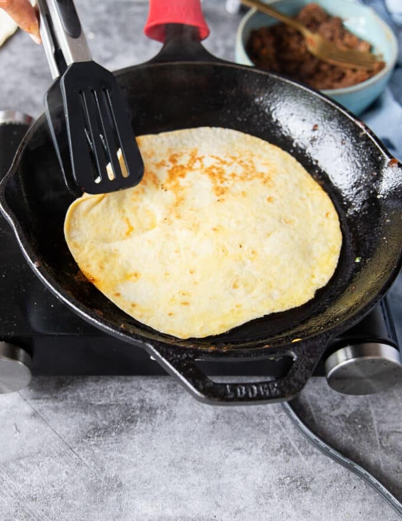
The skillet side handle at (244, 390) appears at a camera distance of 50.4 centimeters.
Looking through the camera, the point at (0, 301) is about 57.6 centimeters away.
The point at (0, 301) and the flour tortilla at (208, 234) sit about 16.0 centimeters from each other.
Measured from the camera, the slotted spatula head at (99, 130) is 61.3 centimeters away.
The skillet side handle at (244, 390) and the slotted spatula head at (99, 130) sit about 23.2 centimeters from each other.
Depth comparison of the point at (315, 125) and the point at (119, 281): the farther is the point at (315, 125).
